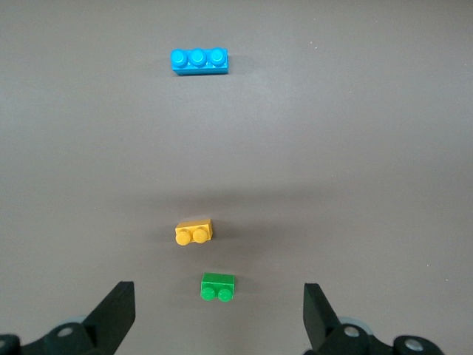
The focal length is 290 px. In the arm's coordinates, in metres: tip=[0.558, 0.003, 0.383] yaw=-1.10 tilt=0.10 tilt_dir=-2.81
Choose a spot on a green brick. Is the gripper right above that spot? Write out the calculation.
Green brick: pixel (218, 287)
Where the gripper would land: (236, 175)
Offset right in the image ≈ -0.038 m
Offset up in the image ≈ -0.204 m
Image right, in the arm's axes = (cos(yaw), sin(yaw)) = (cos(-1.10), sin(-1.10)) = (0.454, -0.891)
Image up, in the arm's axes = (-sin(yaw), cos(yaw)) = (0.891, 0.454)
Move = offset right × image right + offset up × image up = -0.038 × (0.454, -0.891) + (-0.204) × (0.891, 0.454) = (-0.199, -0.059) m
Goal = tip + move = (0.558, 0.003) + (-0.199, -0.059) = (0.359, -0.056) m
Length of the move = √((-0.199)² + (-0.059)²) = 0.208 m
Lined up (within 0.02 m)? 0.208 ≥ 0.02, so no
